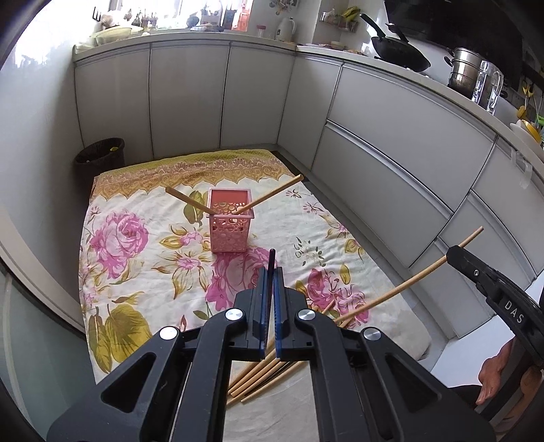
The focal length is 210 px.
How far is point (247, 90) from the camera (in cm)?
98.8
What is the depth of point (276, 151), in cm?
140.8
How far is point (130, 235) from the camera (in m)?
0.362
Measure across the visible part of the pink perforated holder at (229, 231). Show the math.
Actual size ≈ 11.7 cm
Edges: (230, 189), (230, 251)
Size in pixels = 251 − 189 = 62 px
